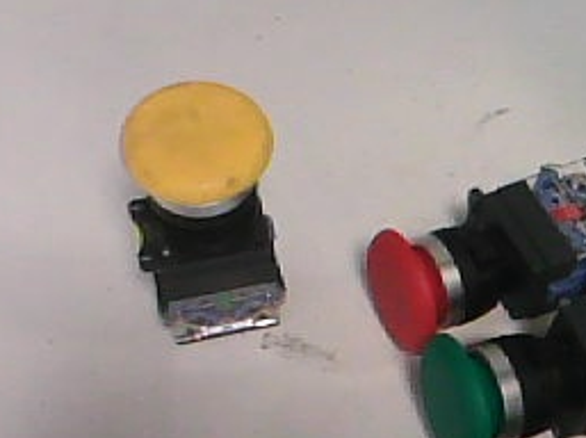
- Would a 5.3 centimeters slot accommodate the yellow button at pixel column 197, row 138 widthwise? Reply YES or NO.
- YES
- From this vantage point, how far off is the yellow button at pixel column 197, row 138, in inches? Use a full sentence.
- In this image, the depth of the yellow button at pixel column 197, row 138 is roughly 10.6 inches.
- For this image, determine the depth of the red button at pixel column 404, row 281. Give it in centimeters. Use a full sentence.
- Measured from the camera, the red button at pixel column 404, row 281 is 30.5 centimeters away.
